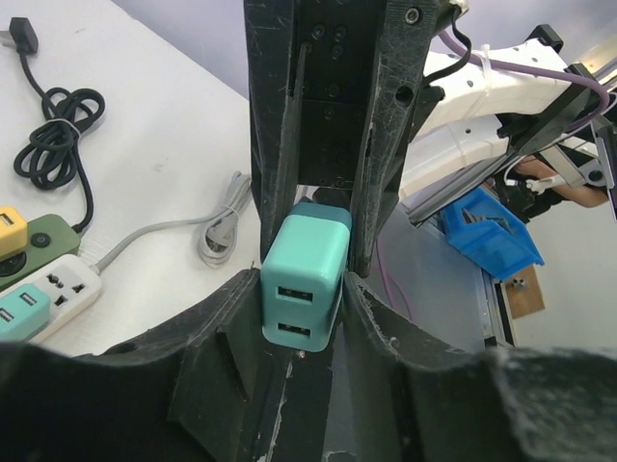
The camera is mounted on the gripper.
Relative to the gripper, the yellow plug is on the left.
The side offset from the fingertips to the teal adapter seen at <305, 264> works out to 0.2 cm right.
